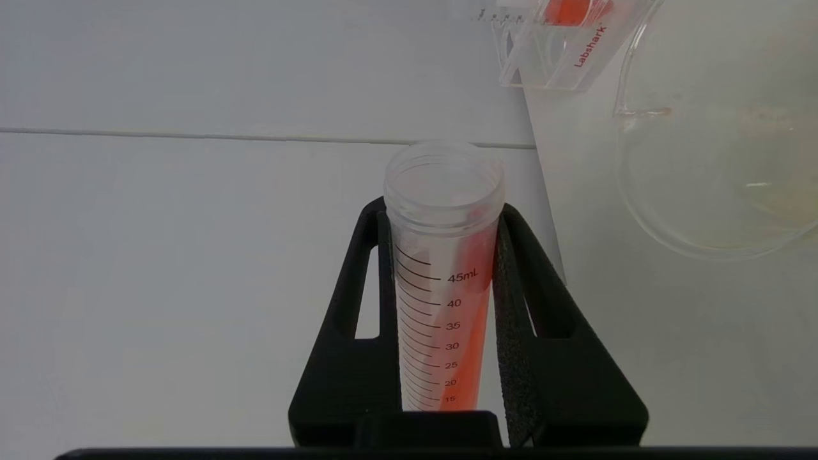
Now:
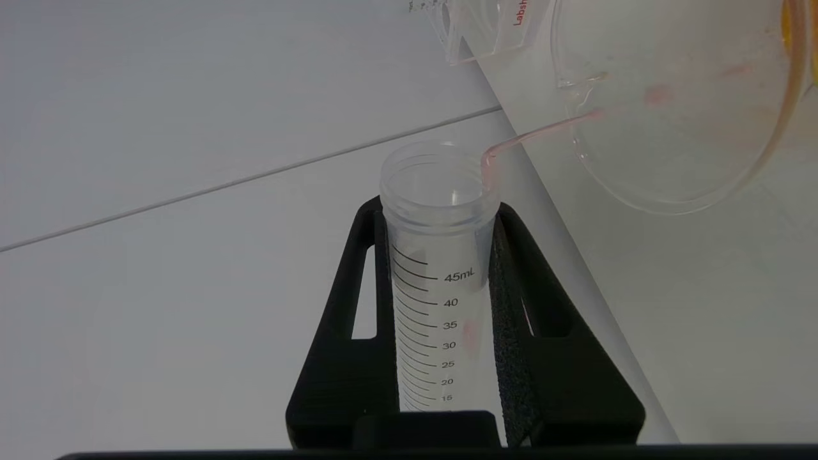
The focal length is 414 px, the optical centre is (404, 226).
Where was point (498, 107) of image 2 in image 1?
[533, 146]
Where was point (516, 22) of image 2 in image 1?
[577, 63]
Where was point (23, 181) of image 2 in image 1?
[51, 76]
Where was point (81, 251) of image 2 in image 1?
[84, 159]
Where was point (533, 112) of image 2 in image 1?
[566, 159]
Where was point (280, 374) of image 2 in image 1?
[241, 339]
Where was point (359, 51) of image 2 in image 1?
[414, 53]
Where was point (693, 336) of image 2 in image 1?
[668, 424]
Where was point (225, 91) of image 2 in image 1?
[275, 51]
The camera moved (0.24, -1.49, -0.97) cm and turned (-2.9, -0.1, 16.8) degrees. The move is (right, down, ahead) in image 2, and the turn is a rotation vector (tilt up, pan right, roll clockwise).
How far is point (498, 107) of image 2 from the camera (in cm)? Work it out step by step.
Same point in image 1: (533, 146)
Lens distortion: small
Corrected for the turn = (533, 146) rotated by (2.9, 0.1, -16.8) degrees = (503, 90)
Shift in y = 90 - 107 = -17 px
Pixels from centre = 90 - 226 = -136 px
Depth = (focal length * move down - pixels from centre * move ahead) / shift = (414 * (-1.49) - (-136) * (-0.97)) / (-17) = (-616.86 - 131.92) / (-17) = -748.78 / (-17) = 44.0 cm
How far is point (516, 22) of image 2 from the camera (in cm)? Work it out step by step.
Same point in image 1: (577, 63)
Lens distortion: small
Corrected for the turn = (577, 63) rotated by (2.9, 0.1, -16.8) degrees = (523, -6)
Shift in y = -6 - 22 = -28 px
Pixels from centre = -6 - 226 = -232 px
Depth = (focal length * move down - pixels from centre * move ahead) / shift = (414 * (-1.49) - (-232) * (-0.97)) / (-28) = (-616.86 - 225.04) / (-28) = -841.9 / (-28) = 30.1 cm
